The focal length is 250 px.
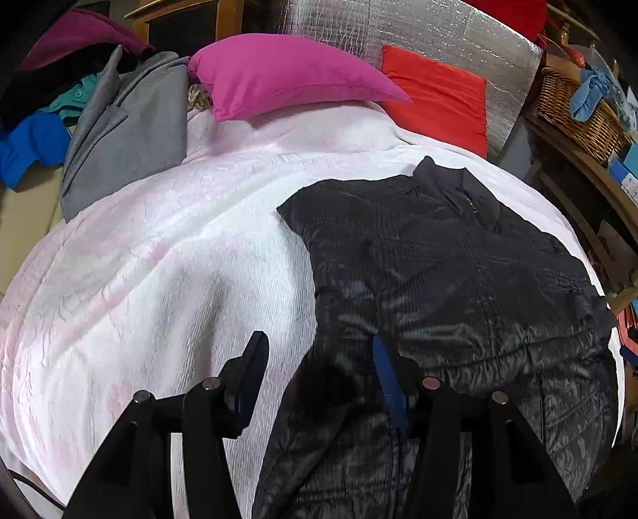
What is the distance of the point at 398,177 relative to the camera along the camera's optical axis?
0.309 meters

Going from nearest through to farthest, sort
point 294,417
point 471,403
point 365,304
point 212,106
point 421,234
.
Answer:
point 471,403
point 294,417
point 365,304
point 421,234
point 212,106

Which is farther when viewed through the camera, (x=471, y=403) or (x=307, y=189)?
(x=307, y=189)

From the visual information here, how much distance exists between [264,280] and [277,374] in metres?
0.080

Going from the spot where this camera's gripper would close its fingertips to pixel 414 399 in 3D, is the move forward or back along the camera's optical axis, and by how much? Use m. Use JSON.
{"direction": "back", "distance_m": 0.061}

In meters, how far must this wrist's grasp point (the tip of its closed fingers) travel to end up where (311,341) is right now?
0.049

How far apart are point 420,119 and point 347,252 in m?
0.637

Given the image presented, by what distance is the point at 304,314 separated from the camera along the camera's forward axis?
188mm

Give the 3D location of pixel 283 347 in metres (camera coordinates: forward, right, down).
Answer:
(0.171, -0.026, 0.053)

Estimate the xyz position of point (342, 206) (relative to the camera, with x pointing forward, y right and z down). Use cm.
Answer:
(21.1, 2.1, -6.0)

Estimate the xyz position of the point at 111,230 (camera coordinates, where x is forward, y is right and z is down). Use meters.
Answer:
(0.227, -0.266, -0.056)

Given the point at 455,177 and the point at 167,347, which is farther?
the point at 455,177

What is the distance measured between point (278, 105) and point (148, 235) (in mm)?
281

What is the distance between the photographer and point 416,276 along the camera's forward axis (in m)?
0.168

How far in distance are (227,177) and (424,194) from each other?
0.266 m

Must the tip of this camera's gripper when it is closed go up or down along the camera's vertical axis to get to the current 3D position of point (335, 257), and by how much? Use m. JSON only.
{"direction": "up", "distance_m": 0.046}

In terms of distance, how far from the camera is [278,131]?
0.393m

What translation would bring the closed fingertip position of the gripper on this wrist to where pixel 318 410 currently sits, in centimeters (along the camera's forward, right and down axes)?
(-0.7, 0.0, 4.2)

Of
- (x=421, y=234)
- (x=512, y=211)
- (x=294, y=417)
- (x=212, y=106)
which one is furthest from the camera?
(x=212, y=106)

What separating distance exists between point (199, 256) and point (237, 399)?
0.172 m

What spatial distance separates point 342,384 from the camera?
12.9cm

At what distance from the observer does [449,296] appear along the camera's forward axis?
6.31 inches

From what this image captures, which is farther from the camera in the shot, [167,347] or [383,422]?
[167,347]

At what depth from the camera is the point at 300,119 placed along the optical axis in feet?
1.283

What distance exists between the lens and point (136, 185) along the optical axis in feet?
0.947

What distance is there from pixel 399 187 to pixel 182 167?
1.116 feet

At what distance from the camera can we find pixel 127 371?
13.6cm
